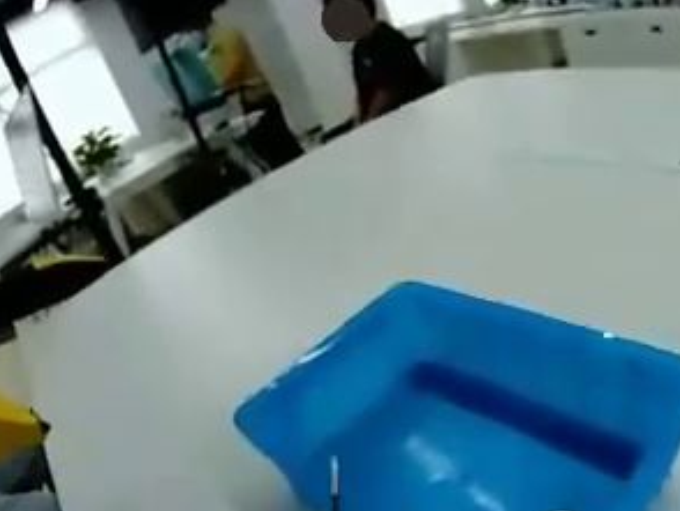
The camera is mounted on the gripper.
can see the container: yep
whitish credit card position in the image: not in frame
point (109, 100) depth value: 376.7 centimetres
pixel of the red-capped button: red-capped button not visible
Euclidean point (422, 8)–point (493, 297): 541.6 centimetres
